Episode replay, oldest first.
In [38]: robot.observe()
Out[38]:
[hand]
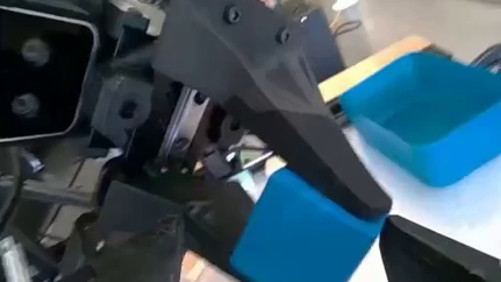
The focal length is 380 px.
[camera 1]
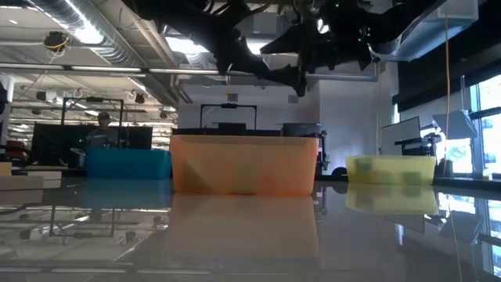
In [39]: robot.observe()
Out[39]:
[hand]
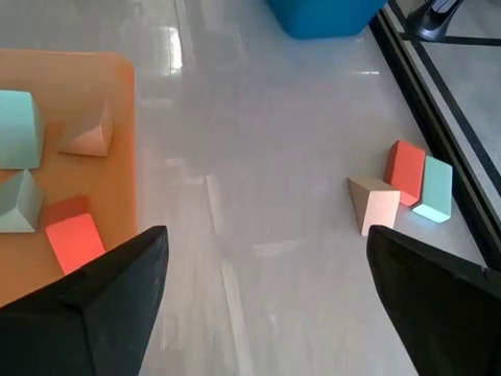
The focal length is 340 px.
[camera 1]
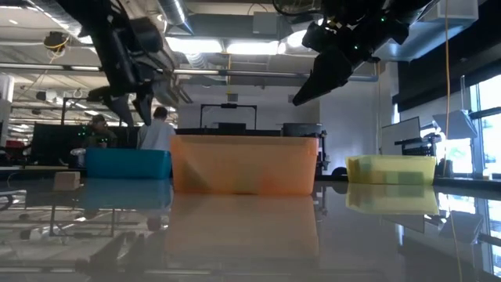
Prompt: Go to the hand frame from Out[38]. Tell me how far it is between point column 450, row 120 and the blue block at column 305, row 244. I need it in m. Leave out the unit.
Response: 0.45

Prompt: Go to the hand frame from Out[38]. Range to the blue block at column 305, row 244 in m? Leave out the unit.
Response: 0.10

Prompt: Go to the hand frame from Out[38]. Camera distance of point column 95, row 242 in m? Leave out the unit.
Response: 0.14

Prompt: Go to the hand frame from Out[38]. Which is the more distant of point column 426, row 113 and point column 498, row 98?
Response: point column 426, row 113

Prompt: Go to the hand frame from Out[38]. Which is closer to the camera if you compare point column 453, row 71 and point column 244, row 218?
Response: point column 244, row 218

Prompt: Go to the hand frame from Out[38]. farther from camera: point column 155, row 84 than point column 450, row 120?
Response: No.

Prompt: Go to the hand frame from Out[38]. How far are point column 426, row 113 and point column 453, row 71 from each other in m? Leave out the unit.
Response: 0.06

